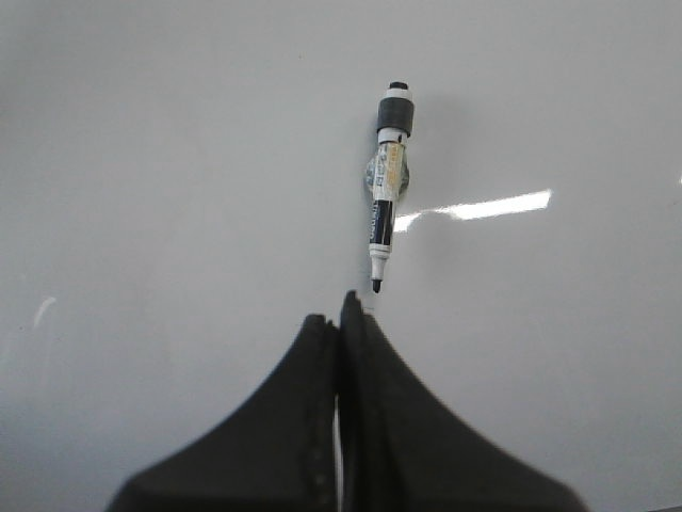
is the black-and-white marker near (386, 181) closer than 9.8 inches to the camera no
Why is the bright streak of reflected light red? It isn't red; it's white.
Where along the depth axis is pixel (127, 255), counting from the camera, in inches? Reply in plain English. Somewhere near 14.2 inches.
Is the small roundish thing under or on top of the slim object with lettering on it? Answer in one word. Under
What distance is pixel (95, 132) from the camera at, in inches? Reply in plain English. It's about 14.6 inches away.
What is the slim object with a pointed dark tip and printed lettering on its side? It is a marker pen.
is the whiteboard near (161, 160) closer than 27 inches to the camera yes
